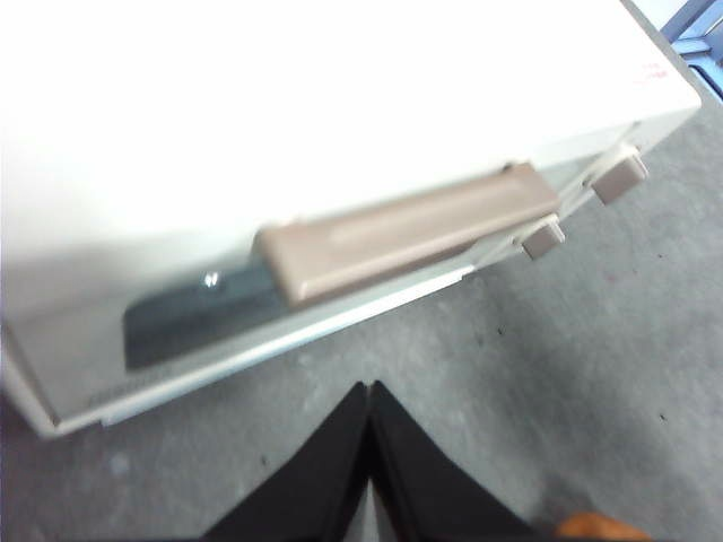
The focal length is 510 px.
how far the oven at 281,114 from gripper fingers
approximately 95 millimeters
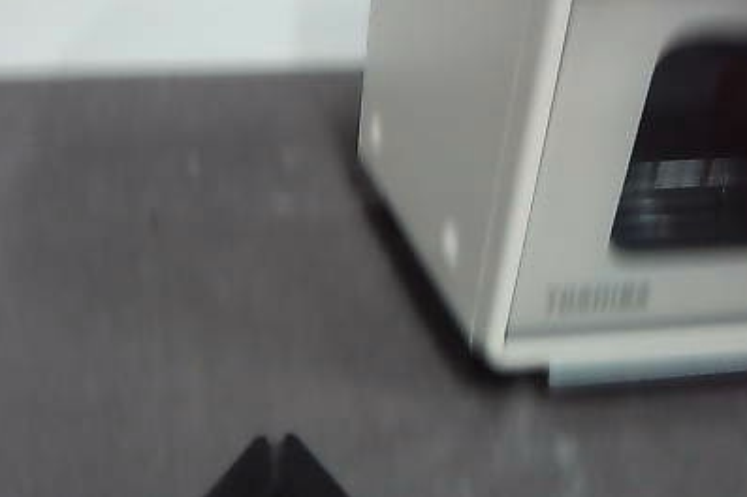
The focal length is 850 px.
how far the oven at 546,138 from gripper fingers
approximately 194 millimeters
